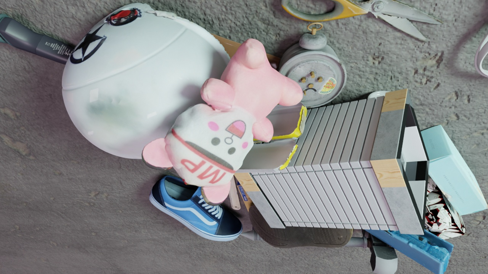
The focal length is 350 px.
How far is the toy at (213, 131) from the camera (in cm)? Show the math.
Edges: (263, 45), (151, 166)
Physical size parallel to the image plane ≈ 22.2 cm
Apparent size = √((263 - 151)² + (166 - 45)²) = 165 px
Distance from the camera = focal length · physical size / apparent size = 350 · 22.2 / 165 = 47.1 cm
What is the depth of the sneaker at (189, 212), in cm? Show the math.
Edges: (155, 183), (238, 236)
Physical size parallel to the image plane ≈ 22.7 cm
Apparent size = √((238 - 155)² + (236 - 183)²) = 98 px
Distance from the camera = focal length · physical size / apparent size = 350 · 22.7 / 98 = 81.1 cm
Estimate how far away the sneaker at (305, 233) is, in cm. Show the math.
Edges: (248, 213), (349, 239)
Physical size parallel to the image plane ≈ 20.6 cm
Apparent size = √((349 - 248)² + (239 - 213)²) = 104 px
Distance from the camera = focal length · physical size / apparent size = 350 · 20.6 / 104 = 69.3 cm
